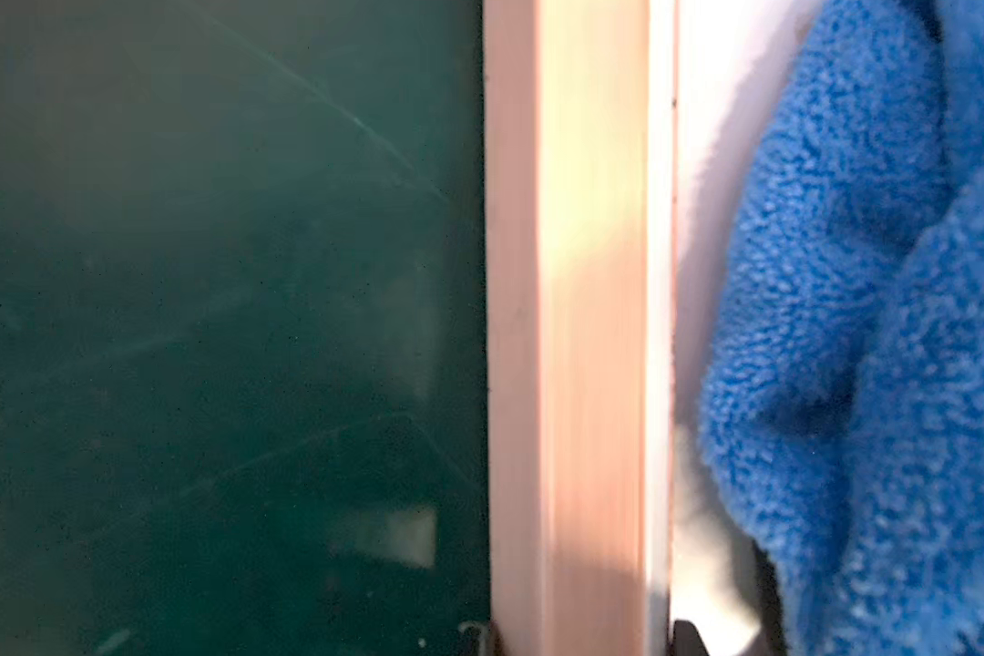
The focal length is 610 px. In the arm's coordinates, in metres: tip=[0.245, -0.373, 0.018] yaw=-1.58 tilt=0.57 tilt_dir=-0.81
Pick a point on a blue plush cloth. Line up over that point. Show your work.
Blue plush cloth: pixel (980, 384)
Spot straight below the gripper: (582, 606)
Gap right in the image ≈ 0.033 m
Gap up in the image ≈ 0.039 m
Image right, in the arm's axes = (cos(yaw), sin(yaw)) = (cos(-1.58), sin(-1.58)) = (-0.009, -1.000)
Image up, in the arm's axes = (-sin(yaw), cos(yaw)) = (1.000, -0.009)
Move = gap right × image right + gap up × image up = 0.033 × (-0.009, -1.000) + 0.039 × (1.000, -0.009) = (0.039, -0.033) m
New position = tip + move = (0.245, -0.373) + (0.039, -0.033) = (0.284, -0.406) m
Length of the move = √(0.039² + (-0.033)²) = 0.051 m
Lined up already (within 0.02 m)? 0.051 ≥ 0.02, so no
